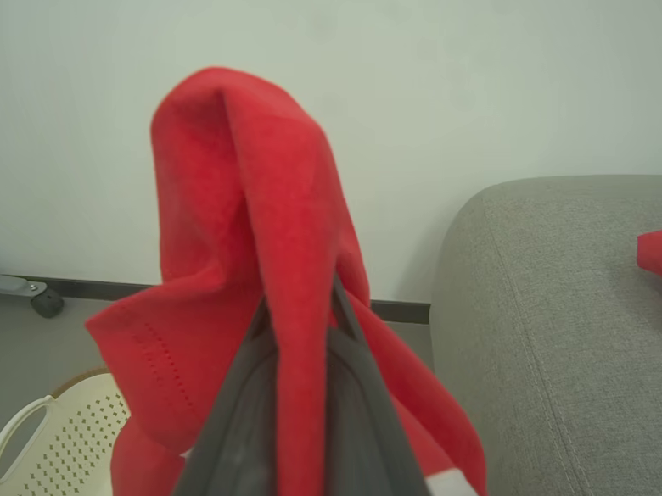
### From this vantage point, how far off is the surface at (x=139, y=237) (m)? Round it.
It's roughly 0.79 m from the lens.

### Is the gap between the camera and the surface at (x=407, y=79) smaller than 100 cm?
Yes.

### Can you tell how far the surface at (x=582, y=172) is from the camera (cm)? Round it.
The surface at (x=582, y=172) sits about 58 cm away.

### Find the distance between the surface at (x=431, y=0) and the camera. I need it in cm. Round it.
That's 51 cm.

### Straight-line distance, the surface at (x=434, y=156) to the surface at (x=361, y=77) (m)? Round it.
Around 0.15 m, point to point.

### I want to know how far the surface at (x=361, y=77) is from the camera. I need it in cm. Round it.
Maybe 57 cm.

